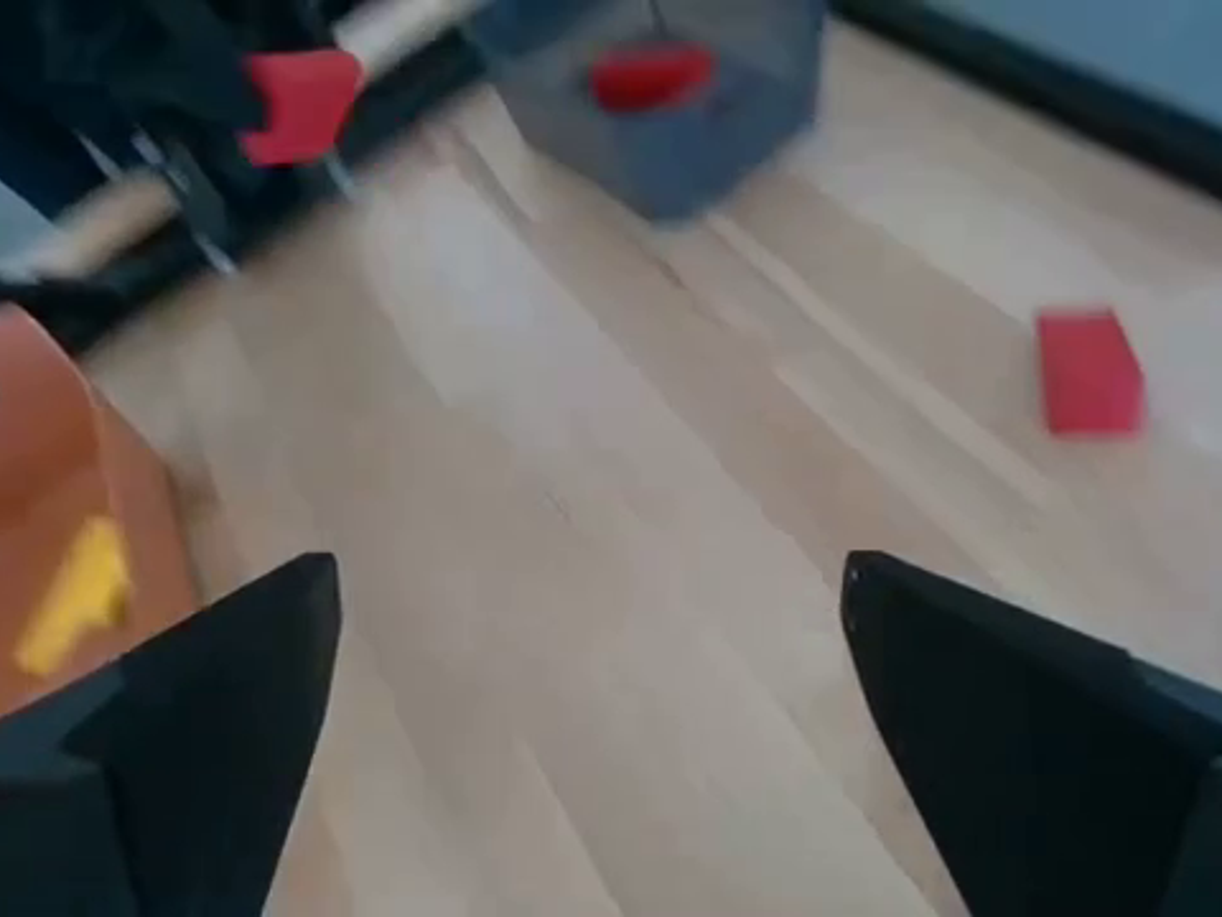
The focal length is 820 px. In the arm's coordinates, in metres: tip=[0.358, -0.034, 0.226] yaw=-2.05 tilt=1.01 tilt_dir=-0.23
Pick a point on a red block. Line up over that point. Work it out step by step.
Red block: pixel (1090, 365)
Going straight down, the gripper lands at: (781, 850)
Offset right in the image: about 0.149 m
Offset up in the image: about 0.163 m
Image right, in the arm's axes = (cos(yaw), sin(yaw)) = (cos(-2.05), sin(-2.05)) = (-0.461, -0.887)
Image up, in the arm's axes = (-sin(yaw), cos(yaw)) = (0.887, -0.461)
Move = offset right * image right + offset up * image up = 0.149 * (-0.461, -0.887) + 0.163 * (0.887, -0.461) = (0.076, -0.207) m
New position = tip + move = (0.358, -0.034) + (0.076, -0.207) = (0.434, -0.241) m
Distance to move = sqrt(0.076^2 + (-0.207)^2) = 0.221 m
Lined up before the move (within 0.02 m)? 0.221 >= 0.02, so no
